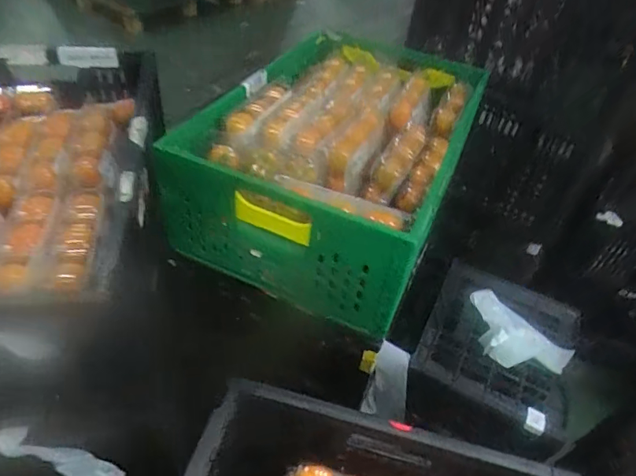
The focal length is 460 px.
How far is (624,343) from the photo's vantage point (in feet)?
4.591

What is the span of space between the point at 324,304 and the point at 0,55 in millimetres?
863

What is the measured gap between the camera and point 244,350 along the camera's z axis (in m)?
0.842

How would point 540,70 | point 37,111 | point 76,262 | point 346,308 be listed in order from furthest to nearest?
1. point 540,70
2. point 37,111
3. point 346,308
4. point 76,262

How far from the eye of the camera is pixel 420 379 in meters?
0.877

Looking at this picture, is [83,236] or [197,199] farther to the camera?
[197,199]

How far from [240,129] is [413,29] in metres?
0.544

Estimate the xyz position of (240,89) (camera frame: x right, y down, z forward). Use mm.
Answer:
(-139, -267, 823)

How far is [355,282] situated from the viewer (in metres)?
0.664

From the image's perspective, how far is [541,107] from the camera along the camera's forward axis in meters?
1.100

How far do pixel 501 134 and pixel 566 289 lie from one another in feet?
1.709

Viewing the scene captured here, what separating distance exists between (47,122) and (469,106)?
77.7 cm

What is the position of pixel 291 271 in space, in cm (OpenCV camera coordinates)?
(-4.3, 5.4, 72.8)

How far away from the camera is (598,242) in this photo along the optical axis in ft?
4.042

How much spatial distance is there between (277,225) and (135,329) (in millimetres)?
314

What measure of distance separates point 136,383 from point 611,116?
114.7 cm

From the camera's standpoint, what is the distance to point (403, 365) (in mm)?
893

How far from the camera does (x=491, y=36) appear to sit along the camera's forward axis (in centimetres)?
95.2

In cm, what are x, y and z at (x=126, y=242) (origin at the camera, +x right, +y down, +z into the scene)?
(-28.1, 0.6, 67.1)

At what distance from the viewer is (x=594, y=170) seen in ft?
3.726

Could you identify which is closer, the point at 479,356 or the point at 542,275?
the point at 479,356

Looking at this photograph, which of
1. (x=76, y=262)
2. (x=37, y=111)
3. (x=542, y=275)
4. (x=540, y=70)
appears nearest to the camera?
(x=76, y=262)

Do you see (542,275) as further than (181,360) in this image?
Yes
